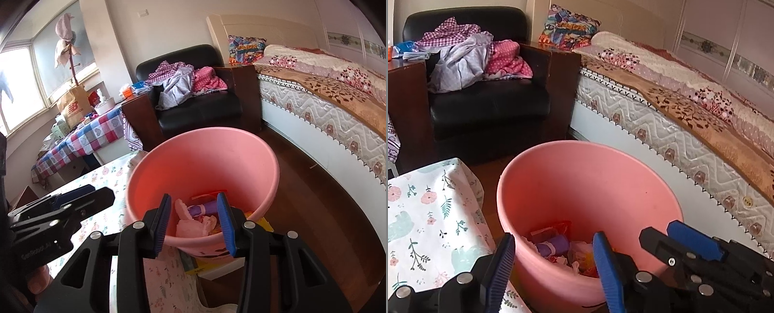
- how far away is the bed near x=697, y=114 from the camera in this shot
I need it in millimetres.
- 794 millimeters
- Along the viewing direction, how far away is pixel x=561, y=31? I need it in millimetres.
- 1319 millimeters
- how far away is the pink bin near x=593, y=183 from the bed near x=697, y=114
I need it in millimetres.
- 680 millimeters
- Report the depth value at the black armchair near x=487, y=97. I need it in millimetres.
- 846 millimeters
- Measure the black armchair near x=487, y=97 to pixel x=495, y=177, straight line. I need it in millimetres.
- 369 millimeters
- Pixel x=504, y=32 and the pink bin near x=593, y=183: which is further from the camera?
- pixel x=504, y=32
